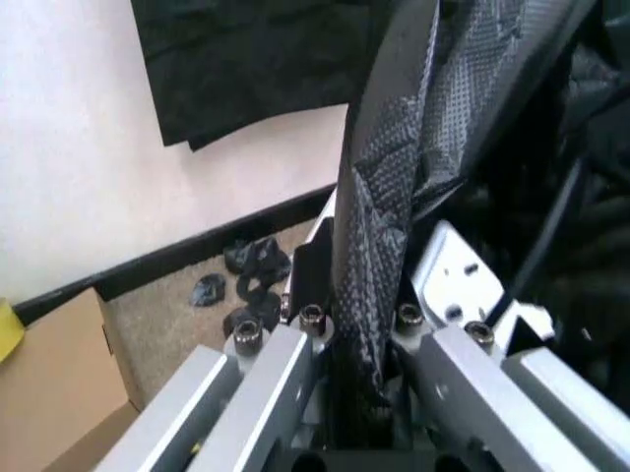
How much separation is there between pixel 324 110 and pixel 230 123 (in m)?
0.192

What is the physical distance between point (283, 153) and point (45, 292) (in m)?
0.437

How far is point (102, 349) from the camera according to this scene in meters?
0.468

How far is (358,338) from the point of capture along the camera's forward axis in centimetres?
8.8

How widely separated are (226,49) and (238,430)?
40.6 centimetres

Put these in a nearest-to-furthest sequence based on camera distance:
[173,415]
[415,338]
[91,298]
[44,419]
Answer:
[173,415]
[415,338]
[44,419]
[91,298]

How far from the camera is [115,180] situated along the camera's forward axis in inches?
18.82

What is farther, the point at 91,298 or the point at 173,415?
the point at 91,298

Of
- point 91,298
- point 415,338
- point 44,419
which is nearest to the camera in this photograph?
point 415,338

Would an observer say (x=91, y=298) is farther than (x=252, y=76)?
Yes

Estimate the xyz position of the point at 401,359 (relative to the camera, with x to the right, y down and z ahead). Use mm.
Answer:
(25, 26, 92)

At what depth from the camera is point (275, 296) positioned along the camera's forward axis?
1.915ft

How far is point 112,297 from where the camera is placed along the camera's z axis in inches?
22.81

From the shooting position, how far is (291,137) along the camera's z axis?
22.60 inches

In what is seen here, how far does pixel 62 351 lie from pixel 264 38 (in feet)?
1.465

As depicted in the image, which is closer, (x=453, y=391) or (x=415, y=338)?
(x=453, y=391)

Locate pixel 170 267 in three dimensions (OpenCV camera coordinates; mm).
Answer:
(-271, 43, 603)

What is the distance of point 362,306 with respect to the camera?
0.088m

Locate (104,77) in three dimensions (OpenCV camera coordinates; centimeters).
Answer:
(-26.8, -15.5, 40.4)

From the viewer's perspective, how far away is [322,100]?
49.2 centimetres

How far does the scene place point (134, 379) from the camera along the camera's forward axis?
19.83 inches

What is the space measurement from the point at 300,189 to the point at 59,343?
1.436 ft
